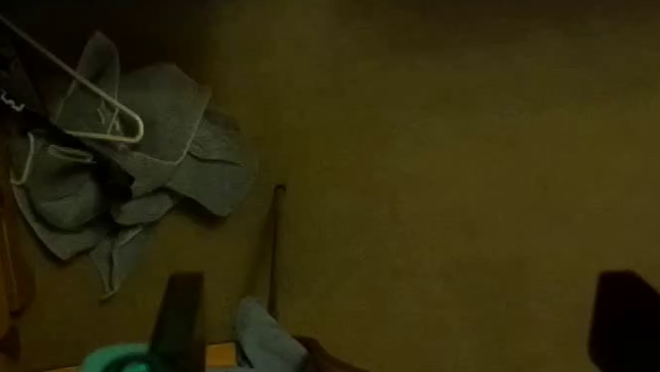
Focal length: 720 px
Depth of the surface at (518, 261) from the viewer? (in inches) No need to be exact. 53 inches
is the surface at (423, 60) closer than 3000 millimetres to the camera yes
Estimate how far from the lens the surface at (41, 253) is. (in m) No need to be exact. 1.21 metres
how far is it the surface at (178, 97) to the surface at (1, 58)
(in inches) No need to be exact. 11 inches
